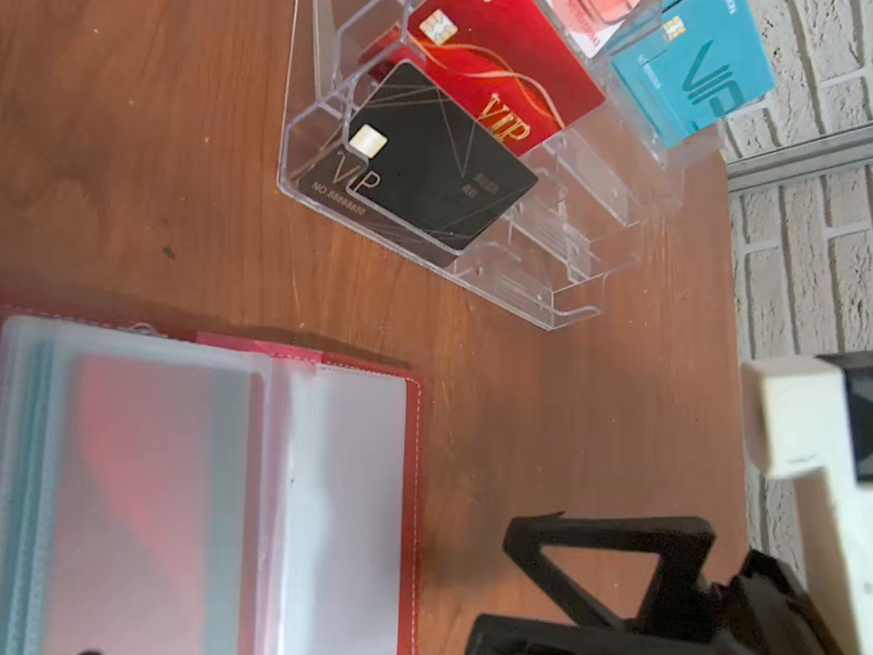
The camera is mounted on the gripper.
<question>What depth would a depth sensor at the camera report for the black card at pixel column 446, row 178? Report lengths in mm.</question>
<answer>221</answer>
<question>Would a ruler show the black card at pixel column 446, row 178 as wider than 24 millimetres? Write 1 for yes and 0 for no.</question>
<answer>1</answer>
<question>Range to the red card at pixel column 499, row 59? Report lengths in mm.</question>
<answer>206</answer>
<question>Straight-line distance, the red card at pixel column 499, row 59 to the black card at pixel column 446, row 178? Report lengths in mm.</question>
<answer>42</answer>
